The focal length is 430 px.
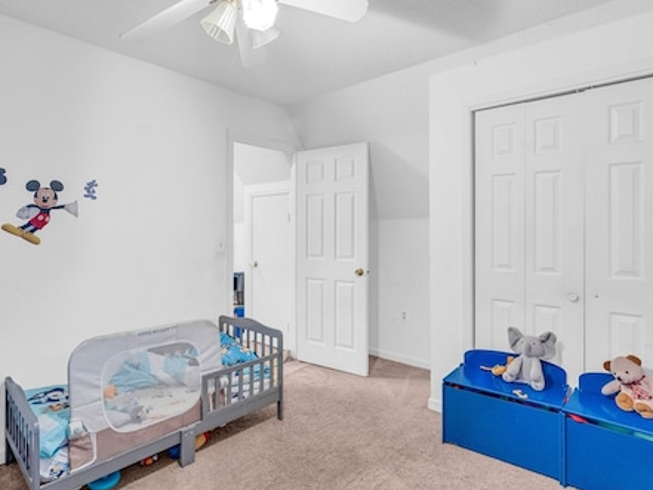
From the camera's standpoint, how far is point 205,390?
2.39 m

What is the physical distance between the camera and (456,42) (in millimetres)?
2606

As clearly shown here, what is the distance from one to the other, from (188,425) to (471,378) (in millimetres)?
1596

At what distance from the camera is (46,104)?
2.47 meters

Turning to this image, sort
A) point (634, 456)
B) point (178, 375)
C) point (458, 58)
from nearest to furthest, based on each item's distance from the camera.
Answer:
point (634, 456) → point (178, 375) → point (458, 58)

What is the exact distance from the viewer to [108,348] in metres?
2.08

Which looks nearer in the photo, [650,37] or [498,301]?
[650,37]

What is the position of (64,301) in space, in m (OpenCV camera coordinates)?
(-1.56, 0.33, 2.57)

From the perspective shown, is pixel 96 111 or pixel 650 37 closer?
pixel 650 37

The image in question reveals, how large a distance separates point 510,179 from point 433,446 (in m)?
1.63

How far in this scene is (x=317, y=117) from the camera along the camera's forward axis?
149 inches

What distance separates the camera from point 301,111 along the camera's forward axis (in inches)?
151

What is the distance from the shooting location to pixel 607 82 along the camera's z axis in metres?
2.27

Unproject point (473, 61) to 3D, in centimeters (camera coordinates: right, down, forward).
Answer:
(94, -118, 273)

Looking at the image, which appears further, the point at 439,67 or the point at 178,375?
the point at 439,67

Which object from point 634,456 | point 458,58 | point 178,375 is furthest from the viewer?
point 458,58

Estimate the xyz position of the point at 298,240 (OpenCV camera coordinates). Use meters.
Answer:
(-0.27, -0.05, 4.07)

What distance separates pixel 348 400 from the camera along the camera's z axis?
3.17 metres

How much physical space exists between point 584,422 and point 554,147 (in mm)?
1457

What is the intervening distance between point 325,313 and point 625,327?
226 cm

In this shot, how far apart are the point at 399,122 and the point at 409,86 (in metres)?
0.35

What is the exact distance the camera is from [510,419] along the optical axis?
2320 mm

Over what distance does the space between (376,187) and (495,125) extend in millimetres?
1417
